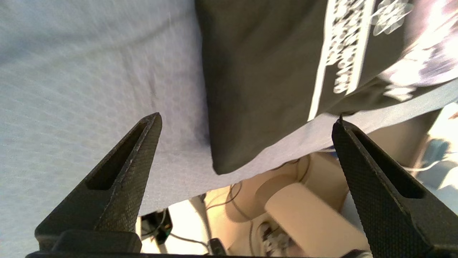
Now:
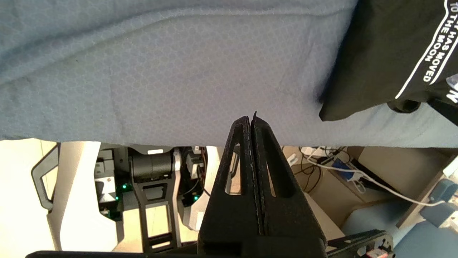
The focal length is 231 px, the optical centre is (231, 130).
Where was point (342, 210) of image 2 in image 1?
[339, 191]
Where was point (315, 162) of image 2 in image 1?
hidden
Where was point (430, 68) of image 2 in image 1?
[338, 74]
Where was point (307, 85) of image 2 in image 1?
[178, 132]
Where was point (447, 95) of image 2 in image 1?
[385, 93]
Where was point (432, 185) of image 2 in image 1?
[420, 149]
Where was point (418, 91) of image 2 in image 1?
[342, 101]
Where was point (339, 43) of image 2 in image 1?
[200, 65]
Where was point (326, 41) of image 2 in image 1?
[174, 70]
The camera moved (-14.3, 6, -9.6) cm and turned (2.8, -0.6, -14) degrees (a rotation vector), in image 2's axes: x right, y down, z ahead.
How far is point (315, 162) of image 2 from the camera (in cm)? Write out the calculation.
Match in image 1: hidden, so can't triangulate
Depth by eye ≈ 134.3 cm
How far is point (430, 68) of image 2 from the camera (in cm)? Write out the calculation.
Match in image 1: (338, 74)
Lens distortion: small
Without the rotation = (338, 74) rotated by (-2.8, 0.6, 14) degrees = (349, 113)
Shift in x = 349 - 430 = -81 px
Pixels from centre = 349 - 231 = 118 px
Depth = (focal length * move right - pixels from centre * move ahead) / shift = (231 * (-14.3) - 118 * (-9.6)) / (-81) = (-3303.3 - (-1132.8)) / (-81) = -2170.5 / (-81) = 26.8 cm
